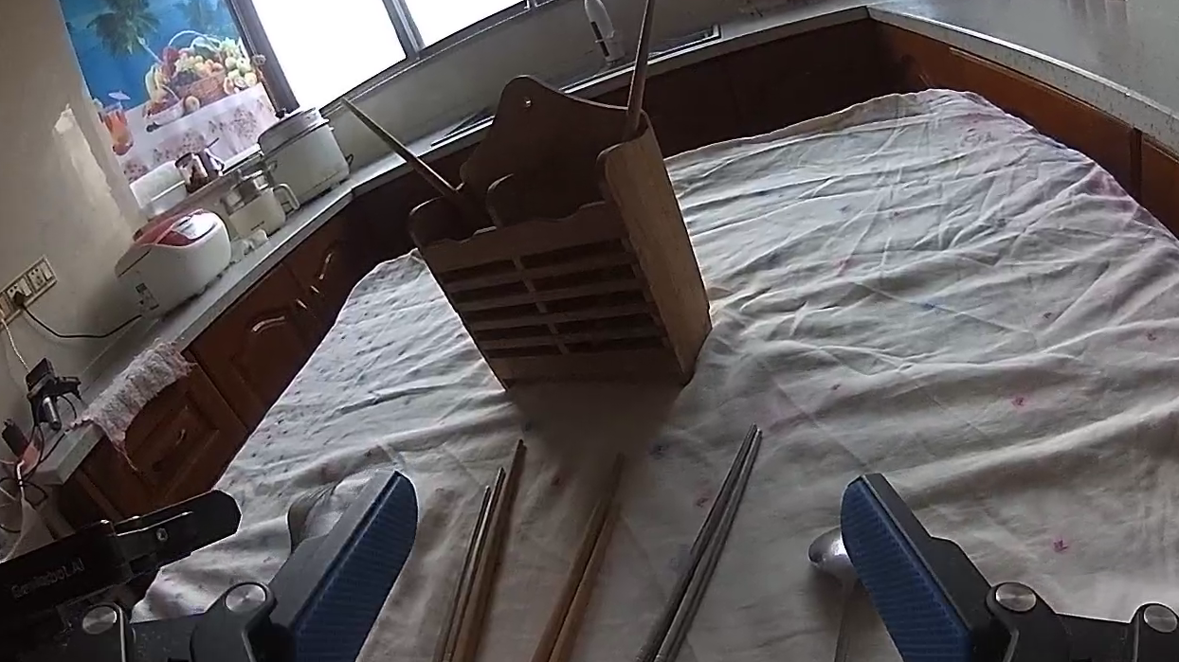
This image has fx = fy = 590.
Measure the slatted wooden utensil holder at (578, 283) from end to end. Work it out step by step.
Actual span ≈ 18.9 cm
Endpoints: (502, 93), (597, 378)
Apparent span = √((597 − 502)² + (378 − 93)²) = 300 px
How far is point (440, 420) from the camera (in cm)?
39.8
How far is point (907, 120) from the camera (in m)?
0.524
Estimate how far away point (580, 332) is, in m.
0.344
